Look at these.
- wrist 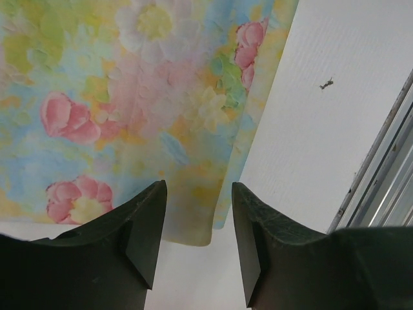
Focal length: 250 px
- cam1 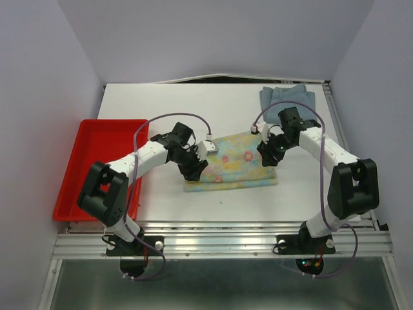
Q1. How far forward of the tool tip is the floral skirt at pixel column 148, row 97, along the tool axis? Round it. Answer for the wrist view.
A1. 0.05m.

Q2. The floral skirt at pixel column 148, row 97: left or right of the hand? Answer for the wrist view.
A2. Left.

